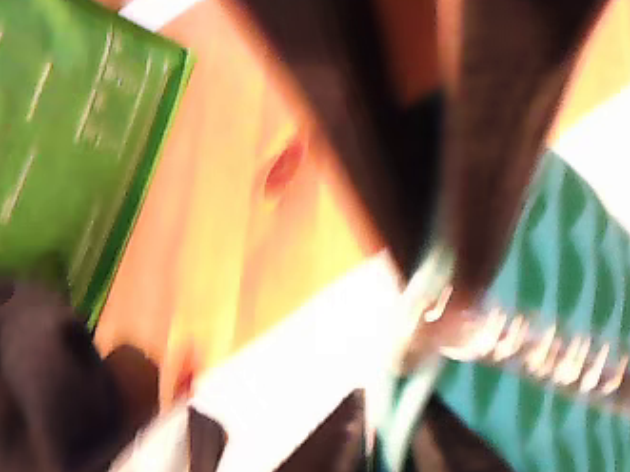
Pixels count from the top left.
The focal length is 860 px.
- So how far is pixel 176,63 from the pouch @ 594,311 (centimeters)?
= 35.7
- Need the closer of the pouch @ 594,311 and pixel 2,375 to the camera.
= pouch @ 594,311
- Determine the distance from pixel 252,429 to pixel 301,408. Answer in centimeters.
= 2.6
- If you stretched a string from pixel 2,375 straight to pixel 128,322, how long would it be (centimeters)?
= 8.1
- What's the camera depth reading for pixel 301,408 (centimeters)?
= 31.9
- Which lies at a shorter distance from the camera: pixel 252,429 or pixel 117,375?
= pixel 252,429
